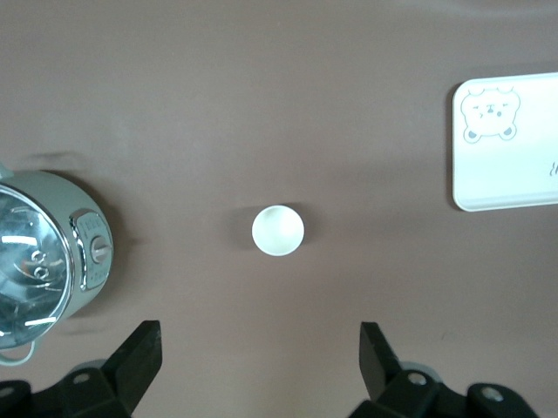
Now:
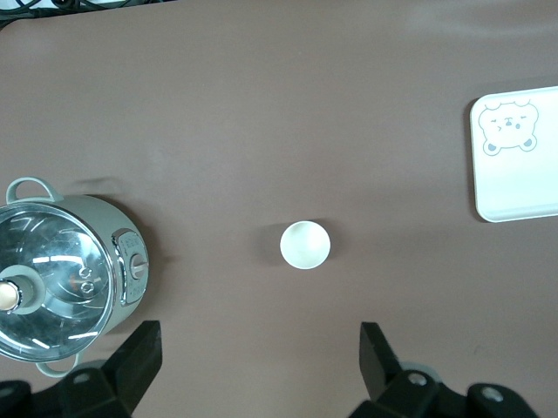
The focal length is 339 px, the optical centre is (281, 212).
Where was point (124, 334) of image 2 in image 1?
[84, 319]
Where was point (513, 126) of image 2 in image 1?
[494, 114]
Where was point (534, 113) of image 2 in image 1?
[516, 101]
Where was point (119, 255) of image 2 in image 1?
[78, 238]
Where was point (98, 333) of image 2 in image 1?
[56, 319]
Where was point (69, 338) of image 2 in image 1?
[25, 324]
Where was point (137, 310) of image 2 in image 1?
[99, 295]
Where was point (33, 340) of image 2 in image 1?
out of view
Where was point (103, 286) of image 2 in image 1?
[63, 268]
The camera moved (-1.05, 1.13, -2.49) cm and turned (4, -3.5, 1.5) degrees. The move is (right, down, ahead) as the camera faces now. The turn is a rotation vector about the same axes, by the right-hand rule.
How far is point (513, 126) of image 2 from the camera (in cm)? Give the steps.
Match in image 1: (494, 114)
Lens distortion: small
Without the rotation = (494, 114) rotated by (-4, 3.5, -1.5) degrees = (517, 130)
Disparity in x = 517 - 513 = 4 px, too small to triangulate
Estimated depth ≈ 58.3 cm
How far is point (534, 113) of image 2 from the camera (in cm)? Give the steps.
Match in image 1: (516, 101)
Lens distortion: small
Without the rotation = (516, 101) rotated by (-4, 3.5, -1.5) degrees = (540, 116)
Disparity in x = 540 - 534 = 6 px, too small to triangulate
Estimated depth ≈ 58.0 cm
